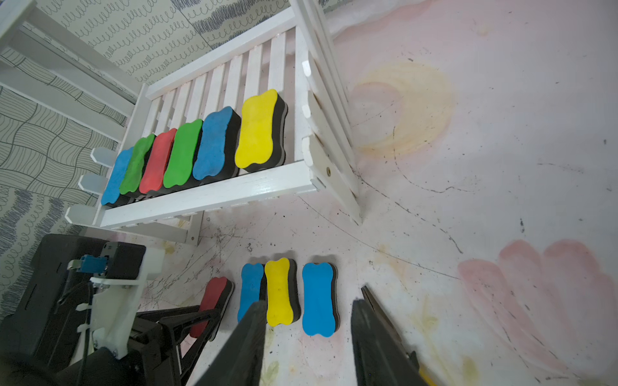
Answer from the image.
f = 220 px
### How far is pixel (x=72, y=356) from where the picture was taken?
41.6 cm

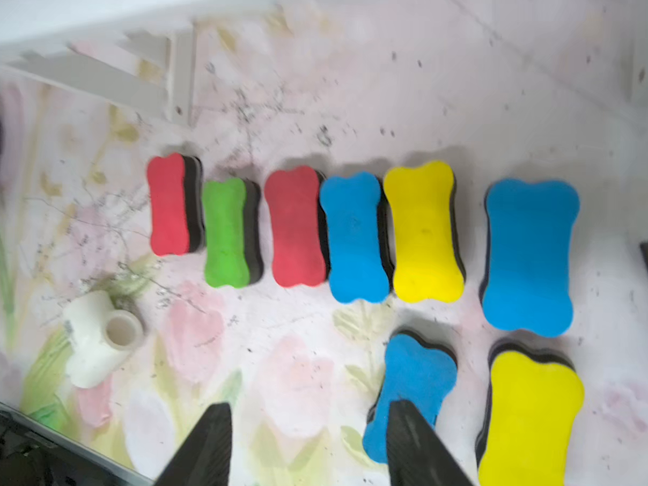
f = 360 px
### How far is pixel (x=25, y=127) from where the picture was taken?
35.1 cm

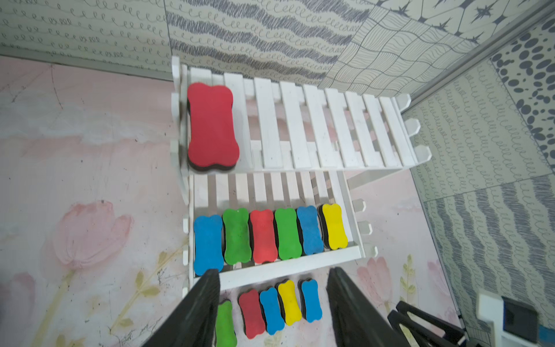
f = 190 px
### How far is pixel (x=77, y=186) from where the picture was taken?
35.6 cm

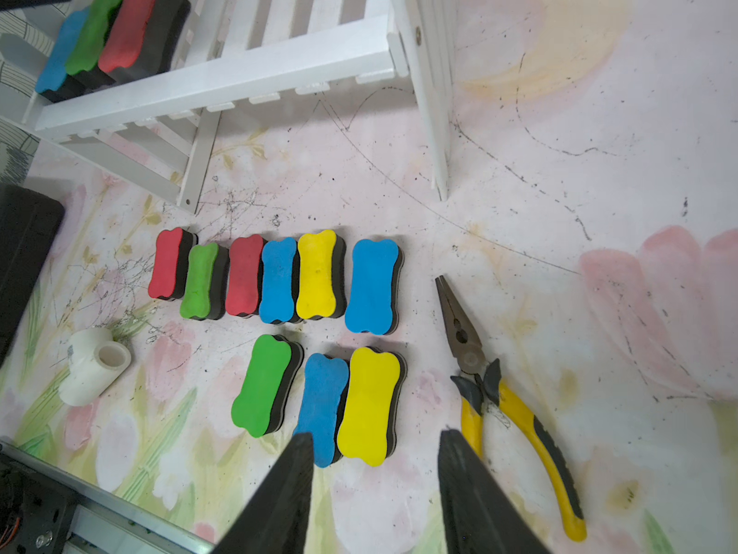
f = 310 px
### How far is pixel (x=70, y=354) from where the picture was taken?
32.0 cm

